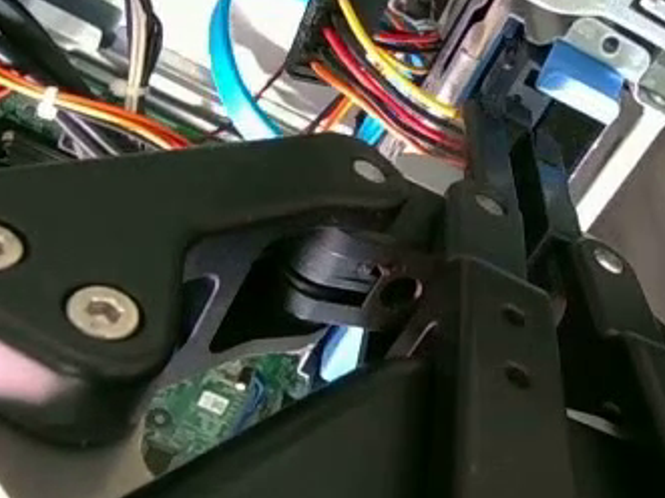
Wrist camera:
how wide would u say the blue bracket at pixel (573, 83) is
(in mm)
About 10 mm across.
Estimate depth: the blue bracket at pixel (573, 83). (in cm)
That's 15.3 cm.
